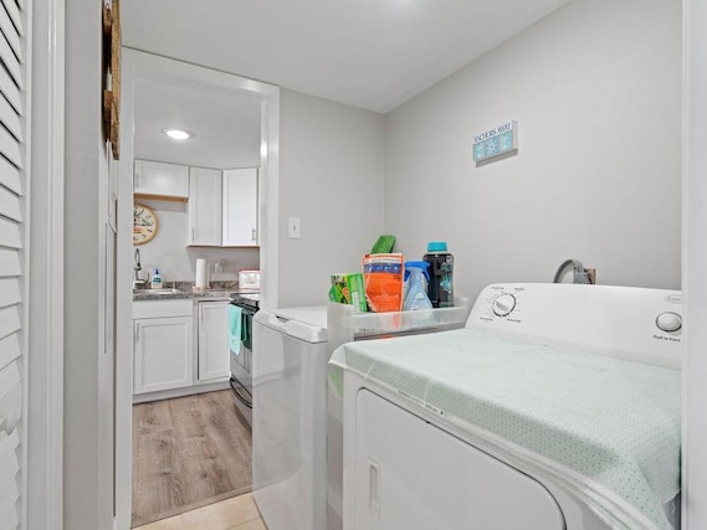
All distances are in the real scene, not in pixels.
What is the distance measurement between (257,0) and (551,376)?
1.53 meters

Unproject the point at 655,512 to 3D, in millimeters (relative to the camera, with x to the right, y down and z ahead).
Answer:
(358, 294, 429)

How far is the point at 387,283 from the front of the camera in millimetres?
1284

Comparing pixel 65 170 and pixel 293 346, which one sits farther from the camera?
pixel 293 346

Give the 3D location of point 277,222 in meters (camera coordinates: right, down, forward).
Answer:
(-0.41, -0.23, 1.89)

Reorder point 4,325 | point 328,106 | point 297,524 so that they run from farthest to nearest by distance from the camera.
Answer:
point 328,106, point 297,524, point 4,325

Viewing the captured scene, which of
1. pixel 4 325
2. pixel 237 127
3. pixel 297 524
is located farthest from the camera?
pixel 237 127

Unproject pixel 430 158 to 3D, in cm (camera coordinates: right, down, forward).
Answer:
(41, -57, 188)

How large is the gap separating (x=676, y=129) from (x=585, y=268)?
466 millimetres

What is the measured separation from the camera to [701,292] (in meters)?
0.44

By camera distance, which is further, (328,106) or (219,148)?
(219,148)

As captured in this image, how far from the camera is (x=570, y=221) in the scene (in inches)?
50.7

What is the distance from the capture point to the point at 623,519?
16.4 inches

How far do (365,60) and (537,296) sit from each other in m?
1.30

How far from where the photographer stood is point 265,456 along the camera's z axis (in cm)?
163

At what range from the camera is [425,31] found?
145 centimetres

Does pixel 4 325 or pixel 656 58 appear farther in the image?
pixel 656 58

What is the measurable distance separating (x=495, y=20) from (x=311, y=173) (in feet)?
3.57

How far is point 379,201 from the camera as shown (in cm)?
224

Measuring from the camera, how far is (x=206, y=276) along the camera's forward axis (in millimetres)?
3952

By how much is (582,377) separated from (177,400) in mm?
3345

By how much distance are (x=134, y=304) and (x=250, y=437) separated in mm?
1531

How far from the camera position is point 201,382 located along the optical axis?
328 cm
